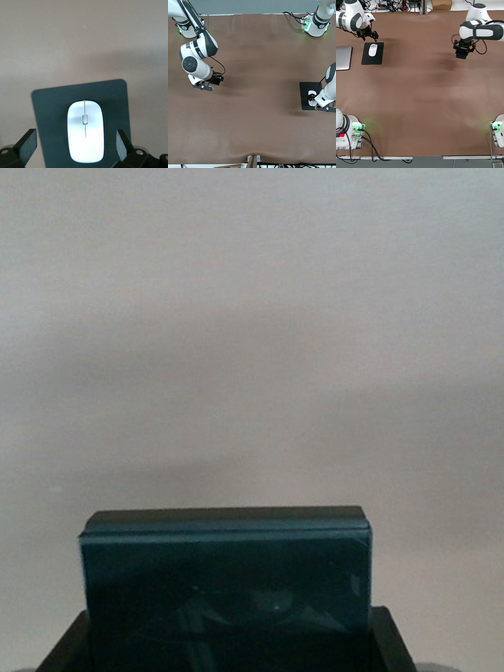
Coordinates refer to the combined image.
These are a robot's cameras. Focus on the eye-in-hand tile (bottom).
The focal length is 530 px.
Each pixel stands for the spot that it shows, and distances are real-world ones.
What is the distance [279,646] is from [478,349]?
0.166 metres

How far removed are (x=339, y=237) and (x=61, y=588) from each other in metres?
0.221

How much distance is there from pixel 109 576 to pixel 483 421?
0.188 metres

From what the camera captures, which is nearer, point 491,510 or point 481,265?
point 481,265

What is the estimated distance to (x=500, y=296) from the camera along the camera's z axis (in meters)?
0.226

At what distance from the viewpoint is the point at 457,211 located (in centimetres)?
21.7

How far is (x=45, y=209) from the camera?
0.733ft

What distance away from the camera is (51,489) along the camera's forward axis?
10.28 inches

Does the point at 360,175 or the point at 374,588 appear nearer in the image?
the point at 360,175

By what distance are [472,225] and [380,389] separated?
79 millimetres

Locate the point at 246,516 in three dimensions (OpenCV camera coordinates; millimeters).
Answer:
(-1, 24, 131)

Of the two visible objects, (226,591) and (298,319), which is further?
(298,319)

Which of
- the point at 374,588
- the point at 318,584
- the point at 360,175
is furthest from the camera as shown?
the point at 374,588

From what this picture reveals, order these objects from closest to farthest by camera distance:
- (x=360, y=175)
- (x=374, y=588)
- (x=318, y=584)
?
1. (x=318, y=584)
2. (x=360, y=175)
3. (x=374, y=588)

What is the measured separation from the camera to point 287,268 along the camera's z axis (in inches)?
8.93

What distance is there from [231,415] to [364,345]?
0.226ft

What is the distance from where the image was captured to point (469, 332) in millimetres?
232

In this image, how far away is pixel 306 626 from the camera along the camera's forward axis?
0.130 m

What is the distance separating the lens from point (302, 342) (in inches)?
9.29

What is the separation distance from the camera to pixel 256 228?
222mm

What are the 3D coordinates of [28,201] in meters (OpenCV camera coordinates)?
(-0.093, -0.091, 0.223)

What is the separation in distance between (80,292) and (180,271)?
45 mm

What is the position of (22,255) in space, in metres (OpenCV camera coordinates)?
(-0.098, -0.070, 0.229)
